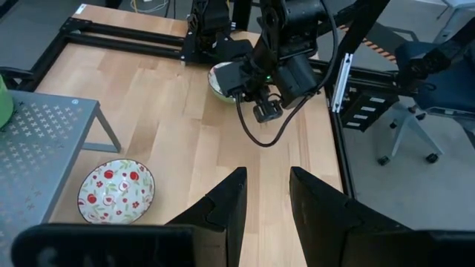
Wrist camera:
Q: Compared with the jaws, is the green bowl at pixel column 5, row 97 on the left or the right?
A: left
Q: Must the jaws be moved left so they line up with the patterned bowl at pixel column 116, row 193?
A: yes
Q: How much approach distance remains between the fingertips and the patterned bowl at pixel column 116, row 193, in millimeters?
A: 285 millimeters
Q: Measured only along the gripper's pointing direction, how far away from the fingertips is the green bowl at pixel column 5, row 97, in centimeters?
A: 22.1 centimeters
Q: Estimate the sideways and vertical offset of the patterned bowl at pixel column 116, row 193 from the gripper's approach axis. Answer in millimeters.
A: left 241 millimeters, down 197 millimeters
